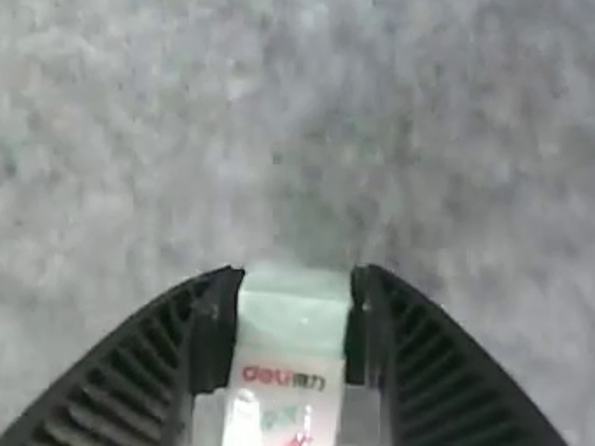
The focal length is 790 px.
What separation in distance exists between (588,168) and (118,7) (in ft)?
0.31

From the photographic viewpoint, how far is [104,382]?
0.10 metres

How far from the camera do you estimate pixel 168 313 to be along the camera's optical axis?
122 millimetres

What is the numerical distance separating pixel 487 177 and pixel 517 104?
0.01 meters

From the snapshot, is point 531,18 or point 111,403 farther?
point 531,18

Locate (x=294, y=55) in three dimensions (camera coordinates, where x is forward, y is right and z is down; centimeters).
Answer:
(15.0, -0.1, -3.2)

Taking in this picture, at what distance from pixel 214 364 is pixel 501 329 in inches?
2.59

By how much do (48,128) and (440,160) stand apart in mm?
79

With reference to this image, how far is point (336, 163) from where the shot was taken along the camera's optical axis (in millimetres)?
154

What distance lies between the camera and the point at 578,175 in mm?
147

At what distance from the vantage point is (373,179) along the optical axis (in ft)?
0.50

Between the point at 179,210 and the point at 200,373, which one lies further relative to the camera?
the point at 179,210

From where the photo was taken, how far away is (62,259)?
0.557 ft

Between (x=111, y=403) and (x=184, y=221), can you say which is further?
(x=184, y=221)

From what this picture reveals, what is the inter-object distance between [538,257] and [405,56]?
0.05 m

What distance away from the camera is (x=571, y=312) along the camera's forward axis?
0.16m

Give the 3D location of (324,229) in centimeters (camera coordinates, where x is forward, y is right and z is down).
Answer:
(15.8, 0.5, 0.1)

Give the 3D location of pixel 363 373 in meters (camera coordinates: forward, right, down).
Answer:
(0.124, 0.010, 0.023)

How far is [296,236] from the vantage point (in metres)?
0.16

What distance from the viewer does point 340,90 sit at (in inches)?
5.91

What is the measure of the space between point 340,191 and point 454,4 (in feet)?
0.14
